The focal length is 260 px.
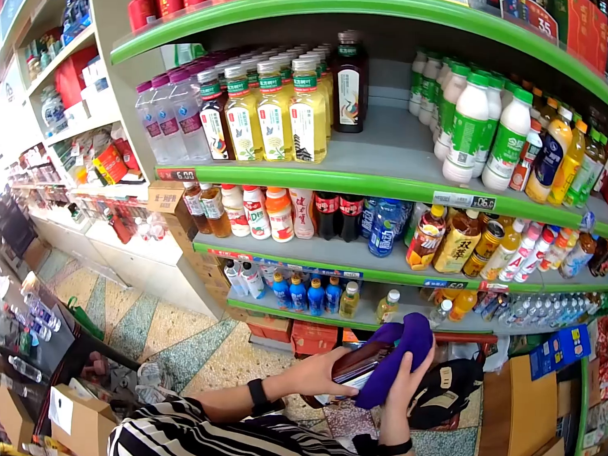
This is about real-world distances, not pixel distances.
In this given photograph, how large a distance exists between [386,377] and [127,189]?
116.8cm

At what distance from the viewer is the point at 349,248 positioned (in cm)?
69.9

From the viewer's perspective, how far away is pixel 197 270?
1.200 meters

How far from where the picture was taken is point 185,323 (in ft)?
4.750

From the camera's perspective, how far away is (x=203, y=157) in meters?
0.516

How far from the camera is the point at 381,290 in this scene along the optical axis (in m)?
0.875

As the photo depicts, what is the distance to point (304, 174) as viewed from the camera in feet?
1.641

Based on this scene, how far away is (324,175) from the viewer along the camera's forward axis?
0.490 m

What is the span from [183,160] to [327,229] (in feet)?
1.369

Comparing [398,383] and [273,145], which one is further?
[273,145]

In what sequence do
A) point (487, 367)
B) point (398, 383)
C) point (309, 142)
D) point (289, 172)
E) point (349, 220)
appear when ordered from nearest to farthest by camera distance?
point (398, 383) → point (309, 142) → point (289, 172) → point (349, 220) → point (487, 367)

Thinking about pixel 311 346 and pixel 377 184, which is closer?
pixel 377 184

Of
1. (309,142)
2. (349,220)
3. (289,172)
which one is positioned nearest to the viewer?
(309,142)

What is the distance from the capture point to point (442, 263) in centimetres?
59.0

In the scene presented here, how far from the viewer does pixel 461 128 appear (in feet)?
1.122

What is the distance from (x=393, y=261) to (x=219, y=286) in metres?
0.922

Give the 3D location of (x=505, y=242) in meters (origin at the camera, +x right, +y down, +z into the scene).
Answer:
(0.498, 0.038, 0.481)

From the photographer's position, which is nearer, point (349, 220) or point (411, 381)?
point (411, 381)

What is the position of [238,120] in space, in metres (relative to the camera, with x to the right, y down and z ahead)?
(-0.121, -0.201, 0.434)

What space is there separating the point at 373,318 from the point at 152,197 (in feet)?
3.115

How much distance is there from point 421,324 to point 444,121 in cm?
38.8

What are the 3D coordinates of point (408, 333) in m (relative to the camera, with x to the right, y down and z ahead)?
(0.174, 0.175, 0.373)

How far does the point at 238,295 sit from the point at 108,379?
124.8 centimetres
